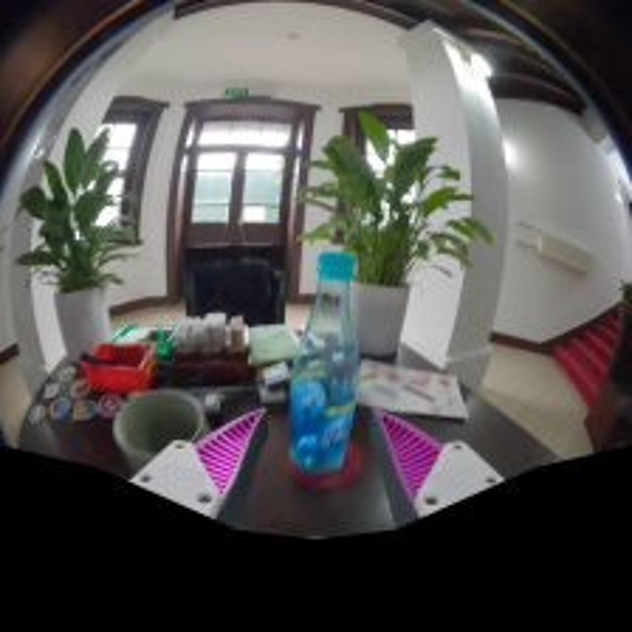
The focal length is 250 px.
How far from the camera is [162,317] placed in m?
2.56

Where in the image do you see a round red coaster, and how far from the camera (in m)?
(351, 466), 0.244 m

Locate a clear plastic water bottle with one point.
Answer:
[325, 373]

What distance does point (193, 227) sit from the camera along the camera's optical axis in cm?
311.6

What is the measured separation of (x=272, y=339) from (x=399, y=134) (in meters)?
3.53

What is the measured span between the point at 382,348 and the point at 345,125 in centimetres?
347.9

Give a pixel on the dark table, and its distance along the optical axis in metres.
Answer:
(283, 503), 0.194 metres

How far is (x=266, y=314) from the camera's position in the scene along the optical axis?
89.0cm

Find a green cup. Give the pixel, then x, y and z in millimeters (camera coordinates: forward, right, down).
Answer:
[159, 424], at (206, -172, 120)

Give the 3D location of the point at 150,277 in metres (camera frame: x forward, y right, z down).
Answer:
(2.859, -2.343, -0.516)

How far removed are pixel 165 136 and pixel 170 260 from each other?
6.177 ft

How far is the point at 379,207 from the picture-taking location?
0.49 m

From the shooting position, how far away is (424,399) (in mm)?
377

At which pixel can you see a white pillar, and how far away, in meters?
(483, 218), 0.945 meters

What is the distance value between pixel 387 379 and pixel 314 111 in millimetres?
3659

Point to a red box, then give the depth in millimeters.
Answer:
(119,362), 346 millimeters

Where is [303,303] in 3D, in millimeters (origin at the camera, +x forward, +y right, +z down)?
(3501, -203, -161)

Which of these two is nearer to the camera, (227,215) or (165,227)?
(165,227)

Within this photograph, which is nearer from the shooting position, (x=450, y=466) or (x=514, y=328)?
(x=450, y=466)

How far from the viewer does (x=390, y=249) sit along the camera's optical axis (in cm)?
47.7

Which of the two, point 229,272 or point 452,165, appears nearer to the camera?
point 229,272

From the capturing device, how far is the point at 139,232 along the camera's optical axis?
253.4 centimetres

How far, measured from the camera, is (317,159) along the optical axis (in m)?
2.88
